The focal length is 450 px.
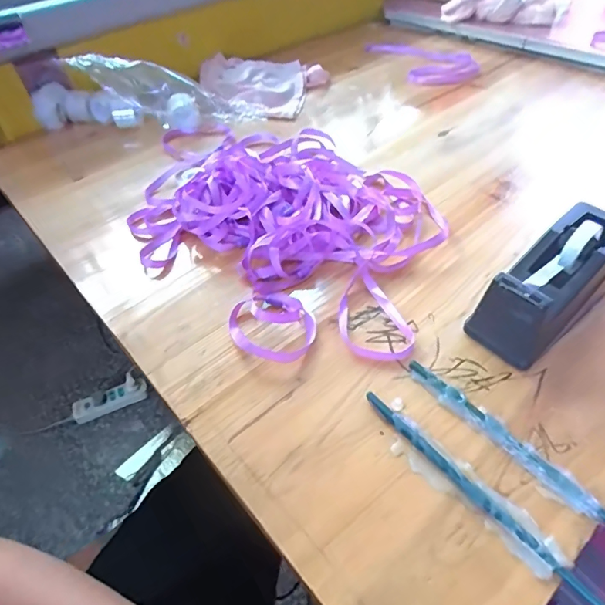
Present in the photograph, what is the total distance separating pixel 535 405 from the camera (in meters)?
0.342

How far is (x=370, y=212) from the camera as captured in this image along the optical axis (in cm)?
49.9

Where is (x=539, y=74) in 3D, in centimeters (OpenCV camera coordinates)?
(40.4, -38.9, 76.9)

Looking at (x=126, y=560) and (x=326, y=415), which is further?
(x=126, y=560)

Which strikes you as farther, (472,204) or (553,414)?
(472,204)

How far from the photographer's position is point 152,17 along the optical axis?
762mm

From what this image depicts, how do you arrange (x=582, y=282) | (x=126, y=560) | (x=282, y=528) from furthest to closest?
(x=126, y=560) → (x=582, y=282) → (x=282, y=528)

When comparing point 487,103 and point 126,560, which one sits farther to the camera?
point 487,103

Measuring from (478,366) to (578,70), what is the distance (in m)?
0.675

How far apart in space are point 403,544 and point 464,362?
0.501 feet

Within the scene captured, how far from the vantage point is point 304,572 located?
0.270 meters

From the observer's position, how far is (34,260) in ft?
5.656

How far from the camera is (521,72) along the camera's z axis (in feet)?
2.543

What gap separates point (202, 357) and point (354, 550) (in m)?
0.193

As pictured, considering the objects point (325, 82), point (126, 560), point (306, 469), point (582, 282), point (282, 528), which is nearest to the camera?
point (282, 528)

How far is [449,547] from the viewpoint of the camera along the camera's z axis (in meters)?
0.277

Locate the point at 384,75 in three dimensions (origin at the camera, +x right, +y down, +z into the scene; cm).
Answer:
(14.6, -40.4, 80.1)

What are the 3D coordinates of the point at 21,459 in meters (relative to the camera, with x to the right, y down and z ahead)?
(-0.711, 0.398, 1.143)

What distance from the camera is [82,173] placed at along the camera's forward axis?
24.64 inches

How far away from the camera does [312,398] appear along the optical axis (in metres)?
0.357

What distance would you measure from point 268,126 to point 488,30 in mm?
515

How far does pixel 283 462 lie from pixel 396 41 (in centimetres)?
91.4

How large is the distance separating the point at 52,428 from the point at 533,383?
118.4 centimetres
